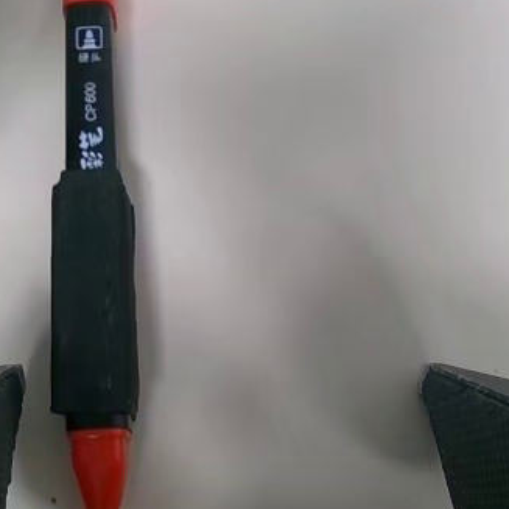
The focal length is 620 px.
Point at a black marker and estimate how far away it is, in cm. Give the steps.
Pixel: (91, 293)
Edge pixels: (52, 289), (134, 289)
Apparent size = 134 - 52 = 82 px
Actual size ≈ 1.5 cm
Depth = focal length · actual size / apparent size = 620 · 1.5 / 82 = 11.3 cm
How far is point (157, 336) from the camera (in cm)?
11.6
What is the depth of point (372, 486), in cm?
10.4
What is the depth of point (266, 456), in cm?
10.7
